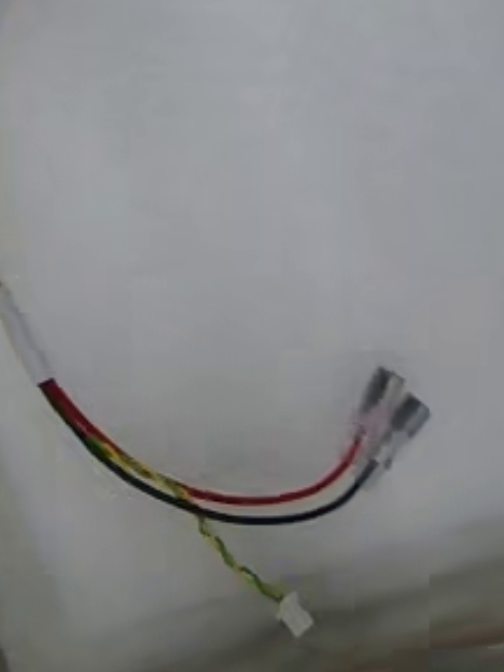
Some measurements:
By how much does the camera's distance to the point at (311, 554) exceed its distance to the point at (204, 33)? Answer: It's 2.9 cm farther away.
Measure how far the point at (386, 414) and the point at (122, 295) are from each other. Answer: Close to 6.5 cm.
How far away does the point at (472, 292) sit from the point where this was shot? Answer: It's roughly 20.1 cm from the lens.
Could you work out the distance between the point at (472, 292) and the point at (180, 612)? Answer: Roughly 10.3 cm.
